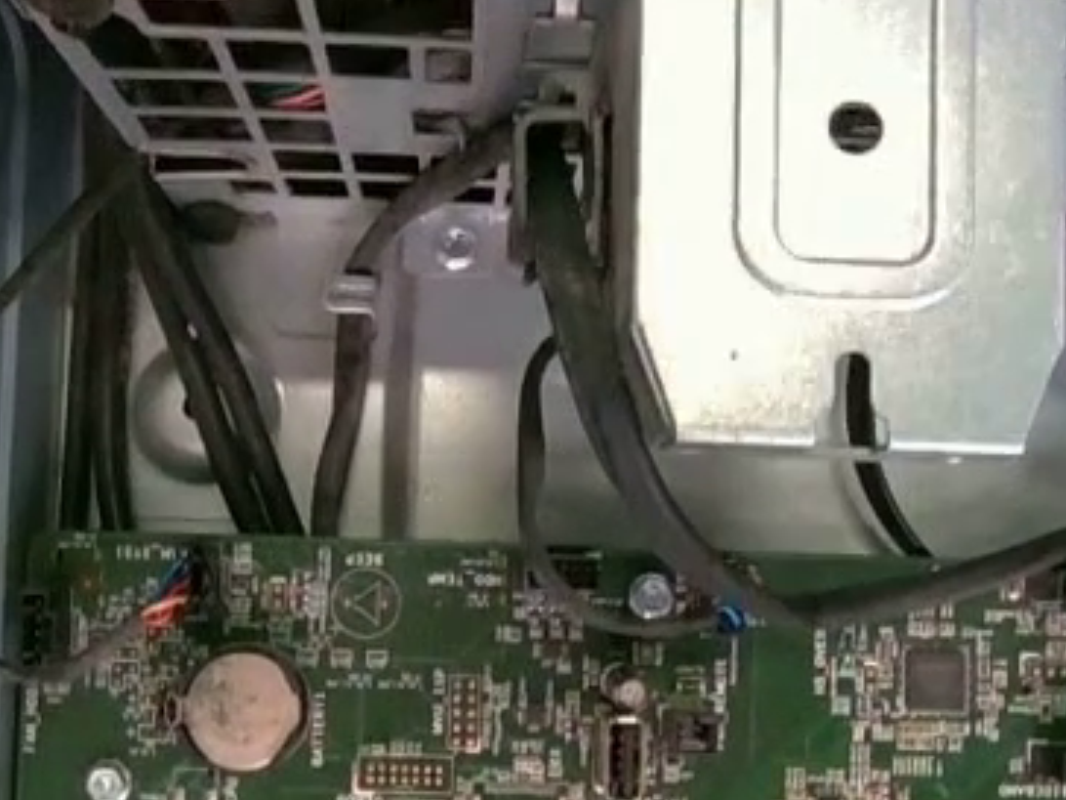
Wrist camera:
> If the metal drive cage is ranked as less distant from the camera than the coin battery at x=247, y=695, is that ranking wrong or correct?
Correct.
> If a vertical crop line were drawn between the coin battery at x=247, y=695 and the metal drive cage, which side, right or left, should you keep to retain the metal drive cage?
Right.
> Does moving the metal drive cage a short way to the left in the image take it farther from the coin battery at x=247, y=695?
No.
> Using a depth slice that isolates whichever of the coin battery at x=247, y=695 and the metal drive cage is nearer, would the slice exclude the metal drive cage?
No.
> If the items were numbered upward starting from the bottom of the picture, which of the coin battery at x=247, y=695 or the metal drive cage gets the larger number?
The metal drive cage.
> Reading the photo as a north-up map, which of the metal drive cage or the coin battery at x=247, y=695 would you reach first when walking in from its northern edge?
The metal drive cage.
